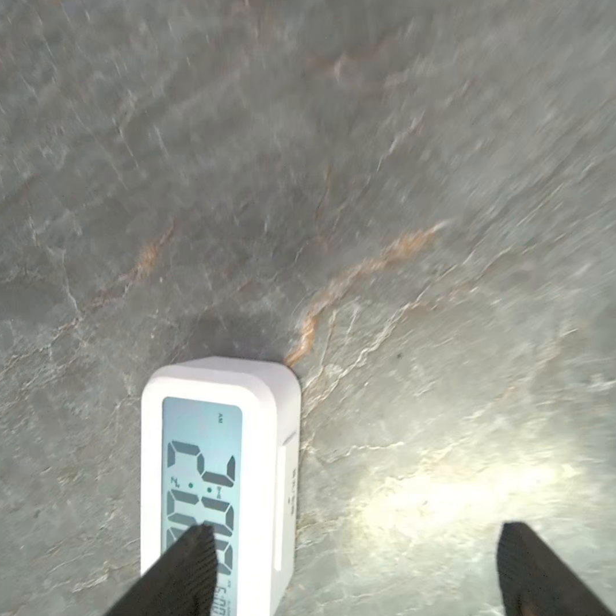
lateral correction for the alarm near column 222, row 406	Left.
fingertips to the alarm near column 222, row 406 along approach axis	71 millimeters.
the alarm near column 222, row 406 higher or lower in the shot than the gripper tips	Higher.
